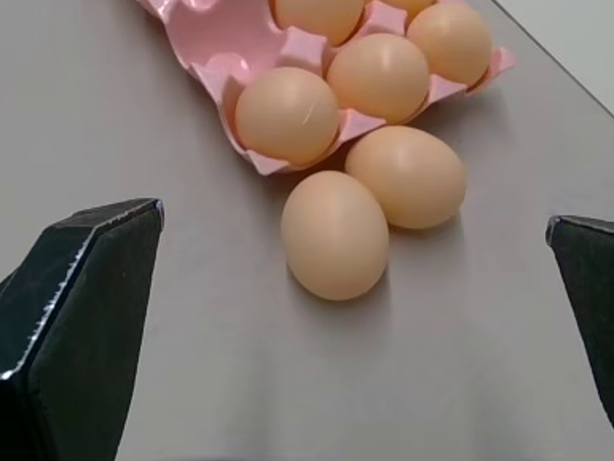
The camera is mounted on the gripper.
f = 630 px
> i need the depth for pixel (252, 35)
About 27.1 centimetres.
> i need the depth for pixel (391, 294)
About 23.7 centimetres.
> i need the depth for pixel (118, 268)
About 7.9 centimetres.
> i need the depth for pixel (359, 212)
About 22.0 centimetres.
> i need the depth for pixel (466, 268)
About 24.8 centimetres.
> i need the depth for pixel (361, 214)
About 22.0 centimetres.
